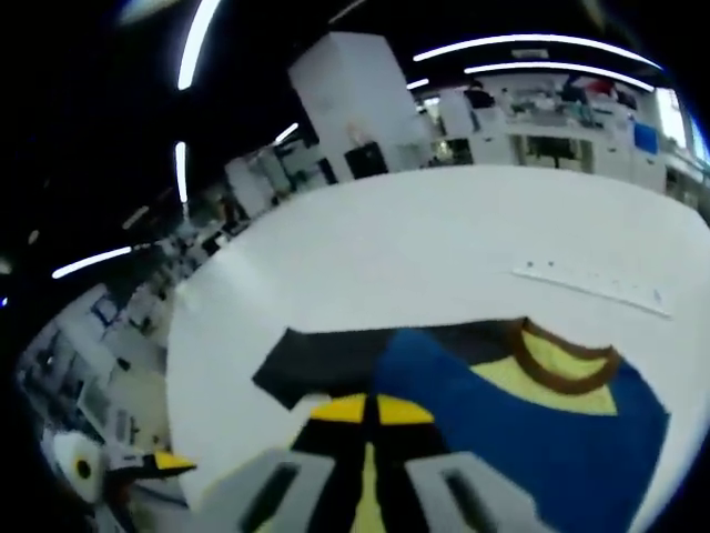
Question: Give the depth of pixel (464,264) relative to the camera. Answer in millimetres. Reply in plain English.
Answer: The depth of pixel (464,264) is 340 millimetres.

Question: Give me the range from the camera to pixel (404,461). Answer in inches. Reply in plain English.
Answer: Measured from the camera, pixel (404,461) is 2.3 inches away.

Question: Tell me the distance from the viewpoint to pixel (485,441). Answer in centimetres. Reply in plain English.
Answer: Pixel (485,441) appears at a camera distance of 13.9 centimetres.

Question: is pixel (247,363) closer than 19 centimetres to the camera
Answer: no

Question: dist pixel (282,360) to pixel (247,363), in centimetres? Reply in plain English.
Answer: The Euclidean distance from pixel (282,360) to pixel (247,363) measures 8.5 centimetres.

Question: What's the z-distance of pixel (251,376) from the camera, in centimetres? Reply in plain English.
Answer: Pixel (251,376) lies at roughly 31.3 centimetres from the camera.

